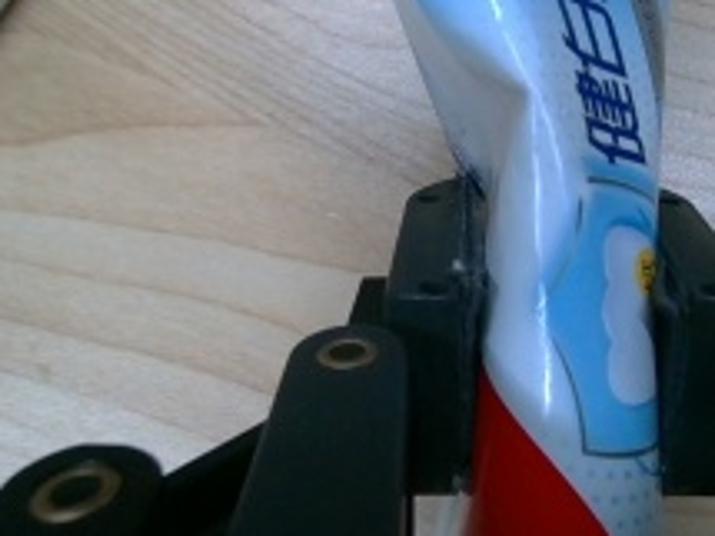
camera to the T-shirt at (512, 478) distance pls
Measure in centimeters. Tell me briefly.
The camera can't see the T-shirt from here.

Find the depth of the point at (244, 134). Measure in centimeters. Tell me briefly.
The distance between the lens and the point at (244, 134) is 13.7 cm.

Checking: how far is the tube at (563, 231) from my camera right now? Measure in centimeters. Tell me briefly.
The tube at (563, 231) has a depth from the camera of 7.5 cm.

